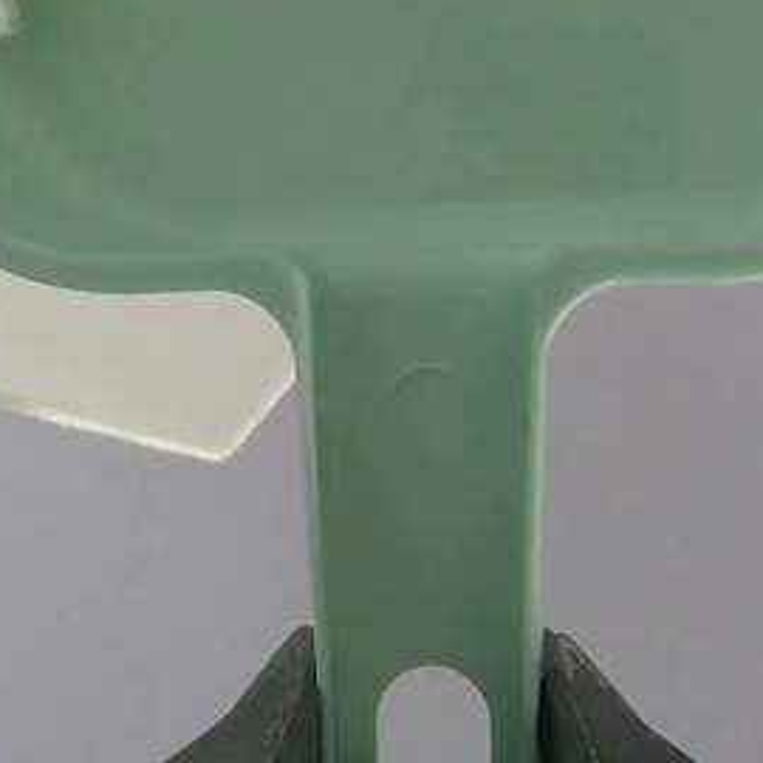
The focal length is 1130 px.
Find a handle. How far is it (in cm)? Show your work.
Pixel: (422, 357)
Edge pixels: (320, 637), (541, 637)
Size in the image = 541 - 320 = 221 px
True size: about 2.4 cm
Distance from the camera = focal length * true size / size in the image = 1130 * 2.4 / 221 = 12.3 cm
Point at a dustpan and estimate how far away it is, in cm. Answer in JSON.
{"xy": [408, 72], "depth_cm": 12.9}
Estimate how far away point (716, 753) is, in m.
0.332
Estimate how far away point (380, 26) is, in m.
0.128
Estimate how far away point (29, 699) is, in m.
0.313
